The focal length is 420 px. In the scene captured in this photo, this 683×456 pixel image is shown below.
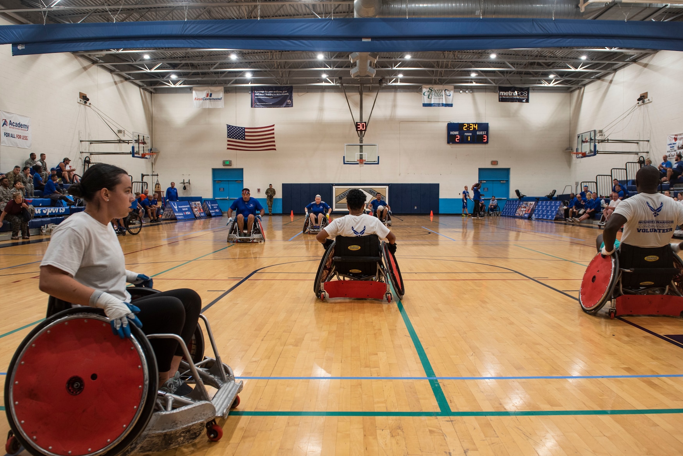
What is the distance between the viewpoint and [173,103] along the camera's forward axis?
2442 centimetres

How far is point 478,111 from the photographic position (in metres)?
24.3

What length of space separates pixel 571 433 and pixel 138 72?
23370 mm

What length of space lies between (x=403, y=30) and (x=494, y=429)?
1139 cm

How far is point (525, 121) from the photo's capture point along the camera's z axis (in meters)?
24.4

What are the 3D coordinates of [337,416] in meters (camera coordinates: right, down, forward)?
(-0.02, 1.03, 2.28)

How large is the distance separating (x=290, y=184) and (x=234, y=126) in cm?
446

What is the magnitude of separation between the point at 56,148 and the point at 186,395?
1852 centimetres

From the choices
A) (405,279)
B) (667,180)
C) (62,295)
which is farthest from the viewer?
(667,180)

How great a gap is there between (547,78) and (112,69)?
74.9 ft

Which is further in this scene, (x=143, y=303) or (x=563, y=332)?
(x=563, y=332)

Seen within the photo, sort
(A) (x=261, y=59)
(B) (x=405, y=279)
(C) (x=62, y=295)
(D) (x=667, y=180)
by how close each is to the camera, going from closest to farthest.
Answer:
(C) (x=62, y=295), (B) (x=405, y=279), (D) (x=667, y=180), (A) (x=261, y=59)

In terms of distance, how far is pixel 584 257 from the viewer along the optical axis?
8.31 m

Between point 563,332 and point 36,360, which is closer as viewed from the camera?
point 36,360

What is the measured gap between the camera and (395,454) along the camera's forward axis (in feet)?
6.29

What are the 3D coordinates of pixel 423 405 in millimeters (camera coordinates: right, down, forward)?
(469, 1022, 2391)

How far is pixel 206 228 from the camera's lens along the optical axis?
15.8 meters

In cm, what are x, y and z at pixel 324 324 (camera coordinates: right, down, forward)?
(-16, 93, 403)

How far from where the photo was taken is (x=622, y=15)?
15.7 m

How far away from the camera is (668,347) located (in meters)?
3.30

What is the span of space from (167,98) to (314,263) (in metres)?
20.9

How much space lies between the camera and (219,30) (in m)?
11.7
